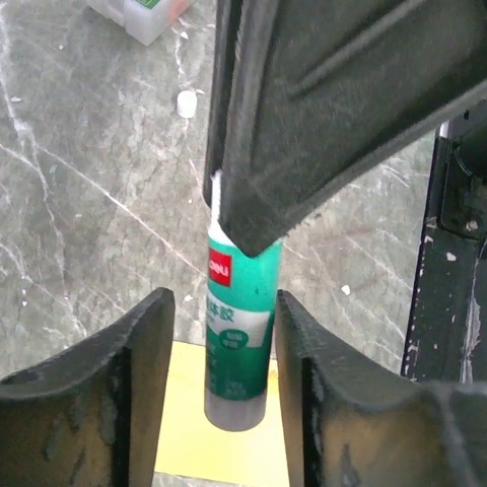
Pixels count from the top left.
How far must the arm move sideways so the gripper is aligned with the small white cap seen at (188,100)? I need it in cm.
6 centimeters left.
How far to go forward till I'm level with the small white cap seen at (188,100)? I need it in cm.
34 centimeters.
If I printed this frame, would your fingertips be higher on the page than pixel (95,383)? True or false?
True.
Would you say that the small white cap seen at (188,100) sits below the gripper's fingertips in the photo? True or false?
False.
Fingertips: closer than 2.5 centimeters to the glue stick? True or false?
False.
